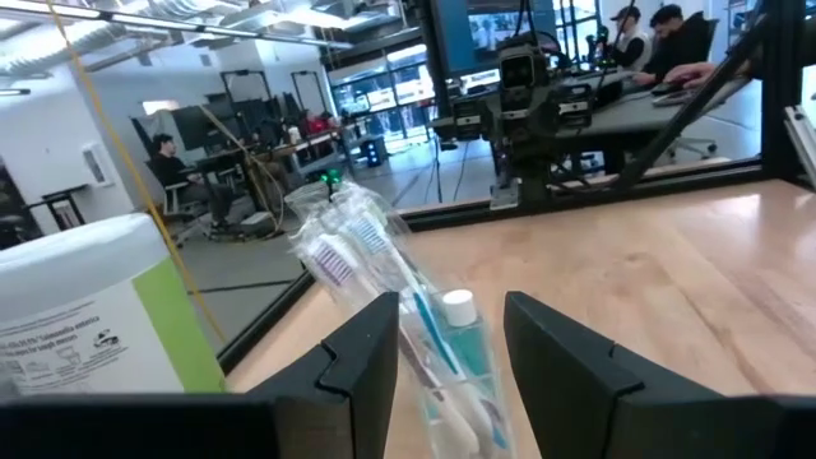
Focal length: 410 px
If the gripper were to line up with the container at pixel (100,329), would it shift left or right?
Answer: Left.
